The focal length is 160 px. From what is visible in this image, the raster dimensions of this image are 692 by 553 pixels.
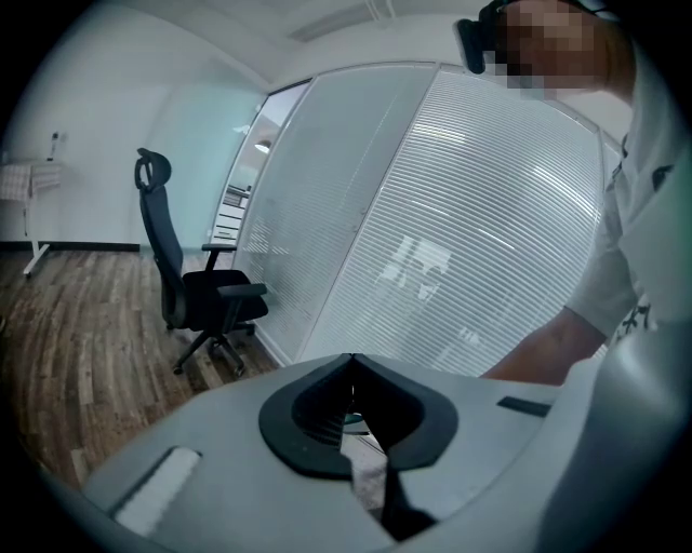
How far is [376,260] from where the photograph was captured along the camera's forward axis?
2.565 ft

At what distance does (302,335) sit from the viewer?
40.47 inches

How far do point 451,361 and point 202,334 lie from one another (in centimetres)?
142.2

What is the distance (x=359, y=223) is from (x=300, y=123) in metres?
1.127

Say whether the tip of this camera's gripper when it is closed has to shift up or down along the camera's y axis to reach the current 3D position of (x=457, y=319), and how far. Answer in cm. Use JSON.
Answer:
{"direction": "down", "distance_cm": 14.0}

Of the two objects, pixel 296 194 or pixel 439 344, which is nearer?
pixel 439 344

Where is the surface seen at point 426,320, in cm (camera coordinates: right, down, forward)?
(35.5, 20.7, 66.9)

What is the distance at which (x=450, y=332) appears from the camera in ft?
2.028

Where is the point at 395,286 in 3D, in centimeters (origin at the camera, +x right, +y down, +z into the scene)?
(22.7, 6.1, 74.0)

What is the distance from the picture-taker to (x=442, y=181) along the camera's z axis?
626 millimetres

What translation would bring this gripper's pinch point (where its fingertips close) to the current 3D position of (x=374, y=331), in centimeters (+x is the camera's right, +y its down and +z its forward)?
(13.3, 23.3, 67.4)

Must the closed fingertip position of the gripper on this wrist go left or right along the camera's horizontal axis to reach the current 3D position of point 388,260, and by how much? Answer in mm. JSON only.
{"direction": "right", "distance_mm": 191}

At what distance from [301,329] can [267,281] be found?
0.474m

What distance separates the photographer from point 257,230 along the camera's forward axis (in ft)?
4.147

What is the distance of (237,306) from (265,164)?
1.294 metres

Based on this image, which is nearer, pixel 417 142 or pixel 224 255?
pixel 417 142

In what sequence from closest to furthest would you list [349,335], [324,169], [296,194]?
[349,335] < [324,169] < [296,194]

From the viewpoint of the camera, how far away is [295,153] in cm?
106.9

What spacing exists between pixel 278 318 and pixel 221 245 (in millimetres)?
683

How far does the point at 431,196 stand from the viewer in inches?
25.72

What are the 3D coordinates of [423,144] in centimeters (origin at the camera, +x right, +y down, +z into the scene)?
(38.7, -65.4, 65.3)

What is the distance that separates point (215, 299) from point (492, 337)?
139.9 cm

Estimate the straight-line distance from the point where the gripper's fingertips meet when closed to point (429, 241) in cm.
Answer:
68.9

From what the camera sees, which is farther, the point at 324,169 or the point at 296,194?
the point at 296,194

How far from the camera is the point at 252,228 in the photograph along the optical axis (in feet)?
4.282

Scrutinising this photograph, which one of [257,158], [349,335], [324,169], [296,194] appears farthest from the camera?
[257,158]

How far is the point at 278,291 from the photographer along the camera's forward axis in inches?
44.77
